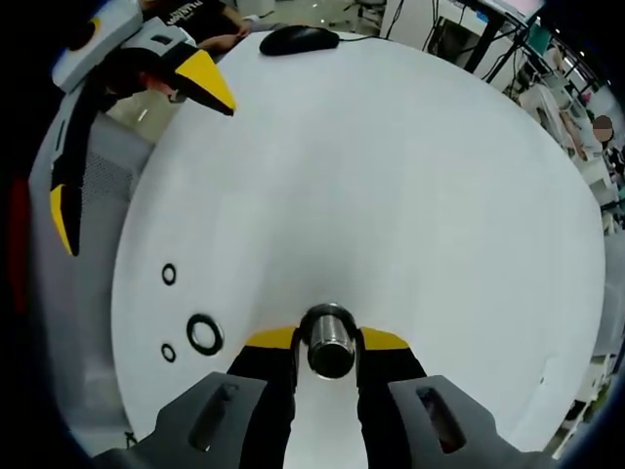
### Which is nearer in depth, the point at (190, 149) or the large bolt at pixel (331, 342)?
large bolt at pixel (331, 342)

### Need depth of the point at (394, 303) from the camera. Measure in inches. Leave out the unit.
5.5

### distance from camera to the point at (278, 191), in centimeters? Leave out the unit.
15.5

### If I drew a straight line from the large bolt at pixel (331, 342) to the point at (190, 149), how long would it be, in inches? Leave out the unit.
8.3

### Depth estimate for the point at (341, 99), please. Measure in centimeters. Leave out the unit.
17.4

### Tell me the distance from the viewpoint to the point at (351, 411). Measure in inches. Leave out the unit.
4.8

